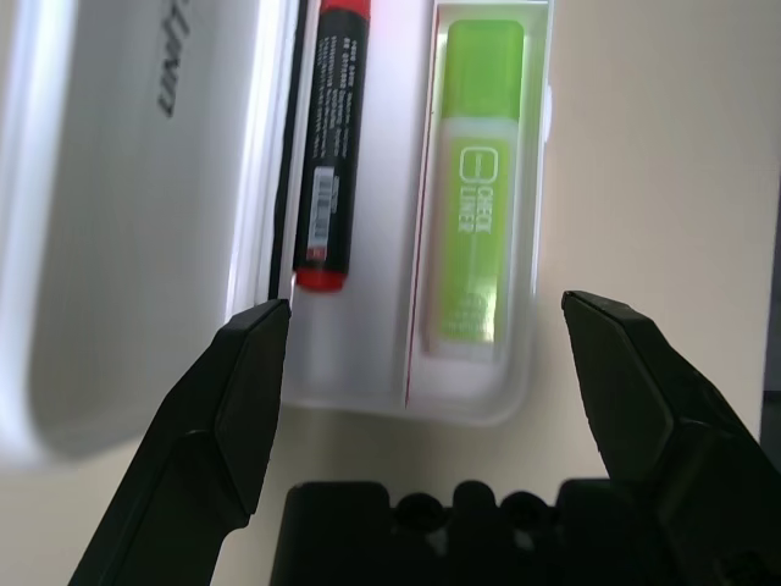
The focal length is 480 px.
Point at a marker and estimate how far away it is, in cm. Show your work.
Location: (323, 235)
Edge pixels: (305, 142), (358, 147)
Size in pixels = sqrt((358 - 305)**2 + (147 - 142)**2) = 53 px
Real size ~ 1.7 cm
Distance from the camera = focal length * real size / size in pixels = 480 * 1.7 / 53 = 15.4 cm
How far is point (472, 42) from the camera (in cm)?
15.9
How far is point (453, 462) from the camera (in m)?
0.156
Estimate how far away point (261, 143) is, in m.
0.155
